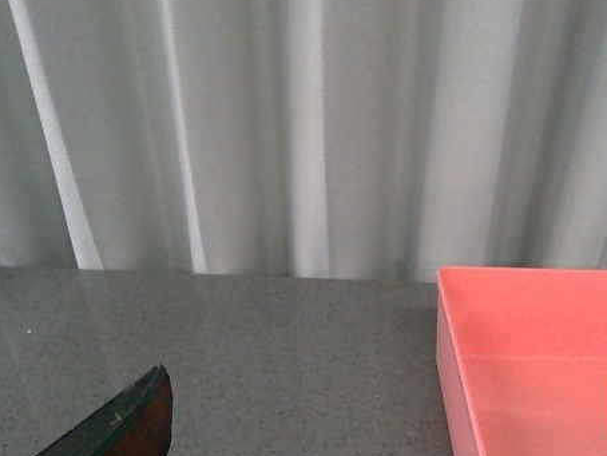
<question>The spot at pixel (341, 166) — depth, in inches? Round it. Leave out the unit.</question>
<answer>25</answer>
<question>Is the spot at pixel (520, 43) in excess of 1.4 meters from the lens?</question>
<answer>no</answer>
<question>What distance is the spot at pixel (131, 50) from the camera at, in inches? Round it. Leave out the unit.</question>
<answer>26</answer>
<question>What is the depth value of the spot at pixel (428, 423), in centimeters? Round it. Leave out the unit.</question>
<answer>46</answer>
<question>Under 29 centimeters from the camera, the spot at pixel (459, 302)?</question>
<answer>no</answer>
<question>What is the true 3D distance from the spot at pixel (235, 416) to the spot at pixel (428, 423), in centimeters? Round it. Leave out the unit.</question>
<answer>18</answer>
